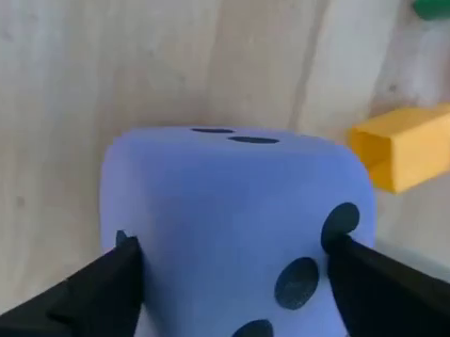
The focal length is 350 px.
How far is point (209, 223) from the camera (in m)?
0.078
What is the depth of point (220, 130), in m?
0.134
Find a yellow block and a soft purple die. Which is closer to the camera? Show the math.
Yellow block: pixel (405, 142), depth ≈ 15.1 cm
Soft purple die: pixel (227, 194), depth ≈ 8.0 cm
Depths: 8.0 < 15.1
Closer to the camera: soft purple die
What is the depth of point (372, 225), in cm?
10.5
